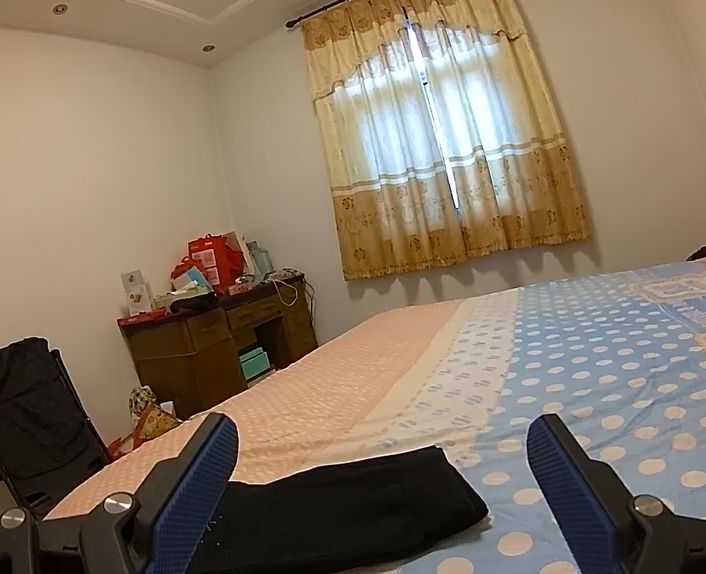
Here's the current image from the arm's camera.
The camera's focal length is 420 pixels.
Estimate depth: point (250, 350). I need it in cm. 258.1 centimeters
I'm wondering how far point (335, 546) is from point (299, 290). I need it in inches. 97.3 inches
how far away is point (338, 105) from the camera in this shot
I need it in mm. 2551 millimeters
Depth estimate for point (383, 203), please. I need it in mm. 2518 millimeters
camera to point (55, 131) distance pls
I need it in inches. 72.1 inches
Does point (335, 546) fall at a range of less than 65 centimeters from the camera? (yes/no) yes
